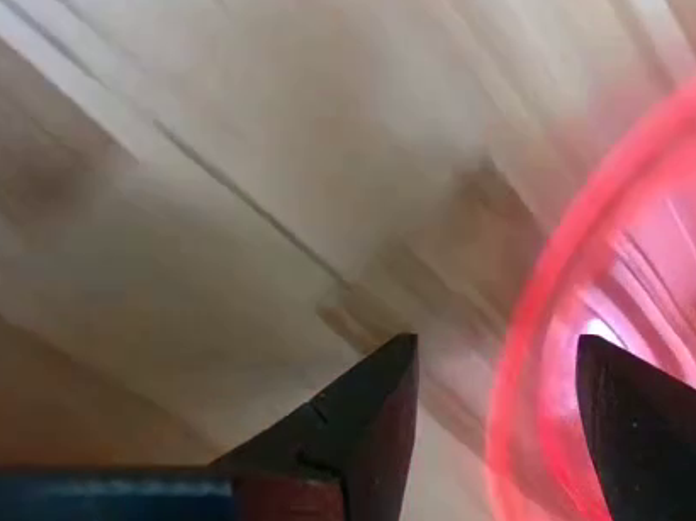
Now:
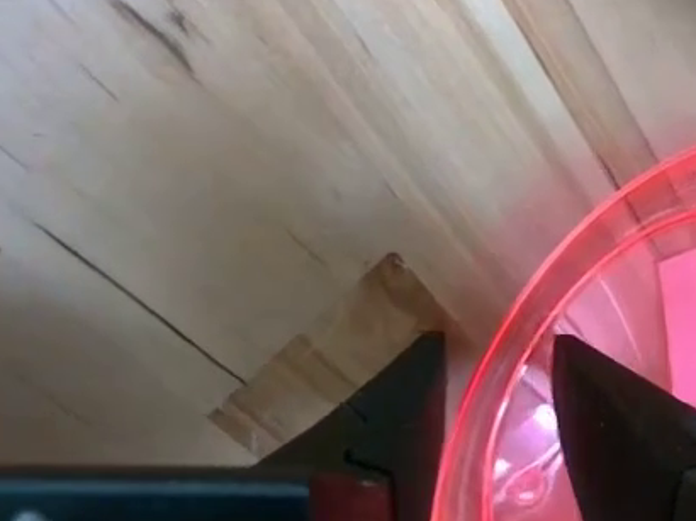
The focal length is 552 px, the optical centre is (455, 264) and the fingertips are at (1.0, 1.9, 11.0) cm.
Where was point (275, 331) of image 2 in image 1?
[374, 231]
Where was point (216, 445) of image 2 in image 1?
[324, 336]
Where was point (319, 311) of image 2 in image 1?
[417, 215]
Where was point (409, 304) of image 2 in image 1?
[501, 208]
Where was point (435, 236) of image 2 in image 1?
[525, 136]
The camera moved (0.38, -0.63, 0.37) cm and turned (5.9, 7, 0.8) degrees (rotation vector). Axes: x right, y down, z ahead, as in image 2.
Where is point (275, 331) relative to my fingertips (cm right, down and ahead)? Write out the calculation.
Same point in image 1: (374, 231)
Lens distortion: small
Without the rotation = (374, 231) rotated by (-5.9, -7, -0.8) degrees = (303, 289)
Parallax in y = 289 − 331 = -42 px
Pixels from centre = 289 − 264 = 25 px
Depth = (focal length × move down − pixels from centre × move ahead) ÷ parallax = (552 × (-0.63) − 25 × 0.37) ÷ (-42) = (-347.76 − 9.25) ÷ (-42) = -357.01 ÷ (-42) = 8.5 cm
Right of the camera = (x − centre x) × depth ÷ focal length = (275 − 455) × 8.5 ÷ 552 = -2.8 cm
Down from the camera = (y − centre y) × depth ÷ focal length = (331 − 264) × 8.5 ÷ 552 = 1.0 cm
Offset = (right, down, depth) − fingertips = (-2.8, 1.0, 8.5) − (1.0, 1.9, 11.0) = (-3.8, -0.9, -2.5) cm
If I closed now, would that point be between the fingertips? maybe
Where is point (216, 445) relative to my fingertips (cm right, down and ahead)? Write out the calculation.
Same point in image 1: (324, 336)
Lens distortion: small
Without the rotation = (324, 336) rotated by (-5.9, -7, -0.8) degrees = (248, 401)
Parallax in y = 401 − 445 = -44 px
Pixels from centre = 401 − 264 = 137 px
Depth = (focal length × move down − pixels from centre × move ahead) ÷ parallax = (552 × (-0.63) − 137 × 0.37) ÷ (-44) = (-347.76 − 50.69) ÷ (-44) = -398.45 ÷ (-44) = 9.1 cm
Right of the camera = (x − centre x) × depth ÷ focal length = (216 − 455) × 9.1 ÷ 552 = -3.9 cm
Down from the camera = (y − centre y) × depth ÷ focal length = (445 − 264) × 9.1 ÷ 552 = 3.0 cm
Offset = (right, down, depth) − fingertips = (-3.9, 3.0, 9.1) − (1.0, 1.9, 11.0) = (-4.9, 1.1, -1.9) cm
If I closed now, would that point be between the fingertips? maybe
